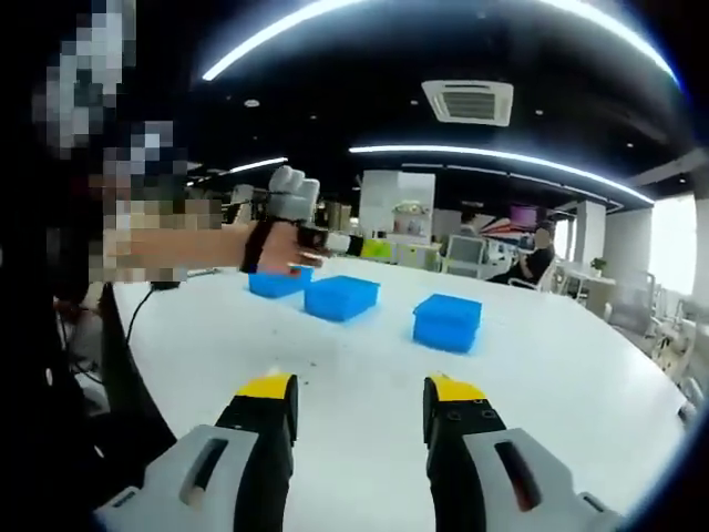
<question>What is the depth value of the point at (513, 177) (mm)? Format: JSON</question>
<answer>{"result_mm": 4041}</answer>
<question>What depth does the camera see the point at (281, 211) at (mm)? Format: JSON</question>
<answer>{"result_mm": 294}</answer>
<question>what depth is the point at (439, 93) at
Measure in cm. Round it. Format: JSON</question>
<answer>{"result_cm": 184}</answer>
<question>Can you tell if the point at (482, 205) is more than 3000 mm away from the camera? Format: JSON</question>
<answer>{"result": true}</answer>
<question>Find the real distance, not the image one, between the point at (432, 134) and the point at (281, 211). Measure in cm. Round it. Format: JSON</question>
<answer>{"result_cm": 362}</answer>
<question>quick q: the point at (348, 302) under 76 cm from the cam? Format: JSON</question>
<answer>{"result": true}</answer>
